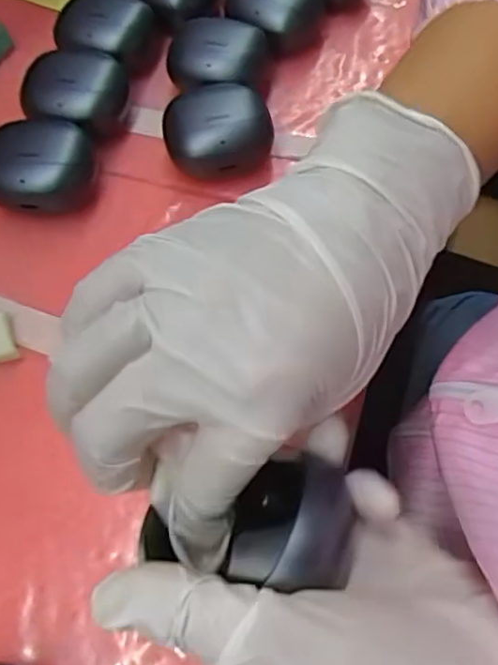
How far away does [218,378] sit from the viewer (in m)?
0.160

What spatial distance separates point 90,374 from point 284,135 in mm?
226

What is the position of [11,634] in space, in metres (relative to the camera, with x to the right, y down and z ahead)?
(-0.092, 0.117, 0.232)

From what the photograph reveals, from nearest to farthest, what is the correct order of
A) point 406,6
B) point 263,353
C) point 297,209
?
point 263,353 → point 297,209 → point 406,6

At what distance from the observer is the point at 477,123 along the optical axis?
232mm

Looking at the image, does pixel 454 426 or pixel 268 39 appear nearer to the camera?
pixel 454 426

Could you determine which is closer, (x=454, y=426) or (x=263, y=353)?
(x=263, y=353)

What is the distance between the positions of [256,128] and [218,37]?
6.6cm

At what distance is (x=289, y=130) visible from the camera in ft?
1.121

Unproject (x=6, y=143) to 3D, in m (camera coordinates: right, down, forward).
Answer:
(-0.122, -0.095, 0.305)

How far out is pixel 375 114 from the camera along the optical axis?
0.195m

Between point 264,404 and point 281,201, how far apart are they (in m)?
0.067

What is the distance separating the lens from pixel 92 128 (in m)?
0.323

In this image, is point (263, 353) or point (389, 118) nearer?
point (263, 353)

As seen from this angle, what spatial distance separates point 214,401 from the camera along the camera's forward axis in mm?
161

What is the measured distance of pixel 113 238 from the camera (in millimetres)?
322

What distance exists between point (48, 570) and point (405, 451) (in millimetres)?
171

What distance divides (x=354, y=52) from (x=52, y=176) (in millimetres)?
202

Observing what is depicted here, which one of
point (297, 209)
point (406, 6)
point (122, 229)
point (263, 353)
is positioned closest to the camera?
point (263, 353)

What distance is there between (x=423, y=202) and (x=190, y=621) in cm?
14.0

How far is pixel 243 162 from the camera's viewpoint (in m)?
0.310

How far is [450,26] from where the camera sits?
23.1 cm

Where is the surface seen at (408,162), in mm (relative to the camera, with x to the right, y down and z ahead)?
(52, -55, 190)
